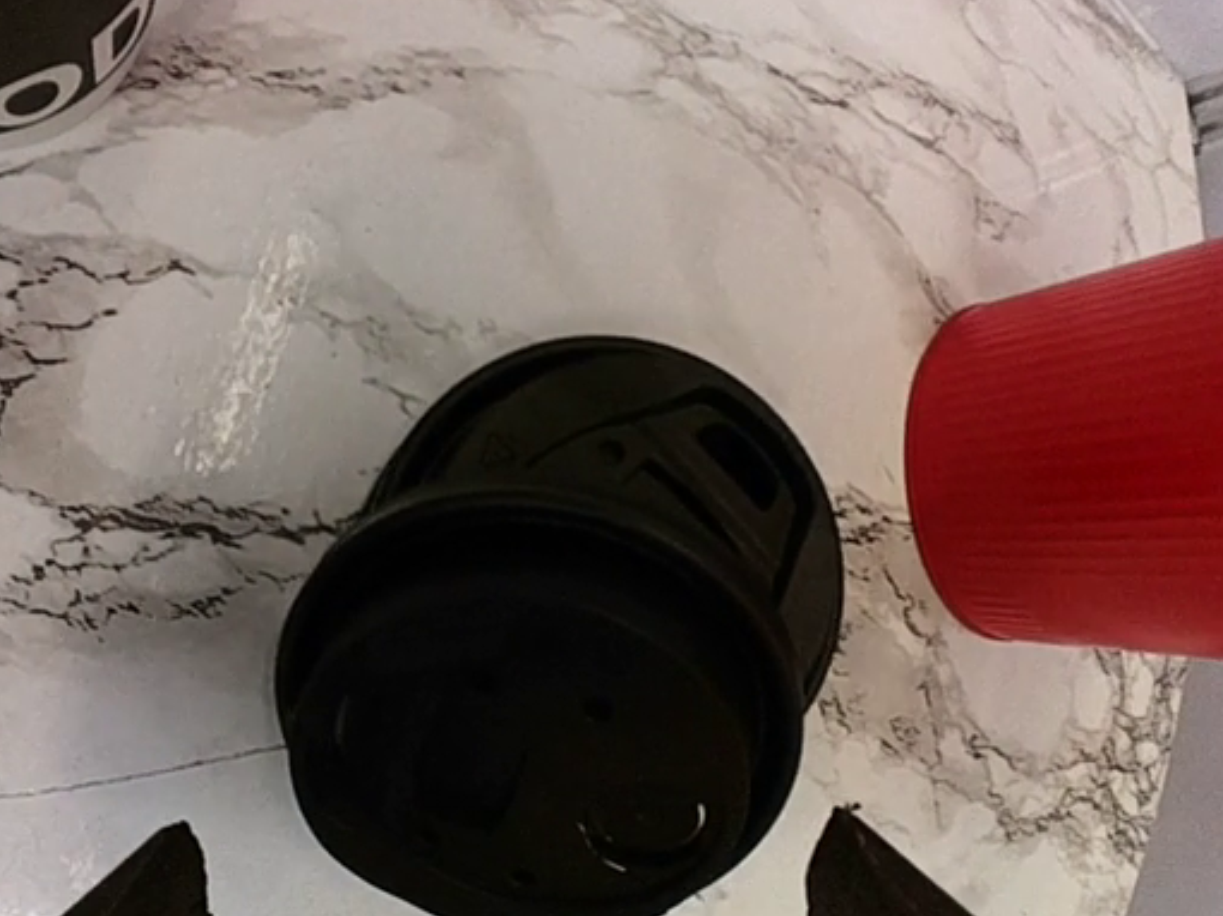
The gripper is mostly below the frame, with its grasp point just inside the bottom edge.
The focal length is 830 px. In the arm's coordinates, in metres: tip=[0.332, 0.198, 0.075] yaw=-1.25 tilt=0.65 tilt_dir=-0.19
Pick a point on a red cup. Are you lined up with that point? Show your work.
Red cup: pixel (1111, 466)
Spot straight below the gripper: (444, 810)
Offset right in the picture ≈ 0.148 m
Offset up in the picture ≈ 0.054 m
Picture right, in the arm's axes = (cos(yaw), sin(yaw)) = (cos(-1.25), sin(-1.25)) = (0.315, -0.949)
Picture up, in the arm's axes = (-sin(yaw), cos(yaw)) = (0.949, 0.315)
Move = offset right × picture right + offset up × picture up = 0.148 × (0.315, -0.949) + 0.054 × (0.949, 0.315) = (0.098, -0.123) m
New position = tip + move = (0.332, 0.198) + (0.098, -0.123) = (0.430, 0.075) m
Distance to move = √(0.098² + (-0.123)²) = 0.157 m
Lined up (within 0.02 m)? 0.157 ≥ 0.02, so no
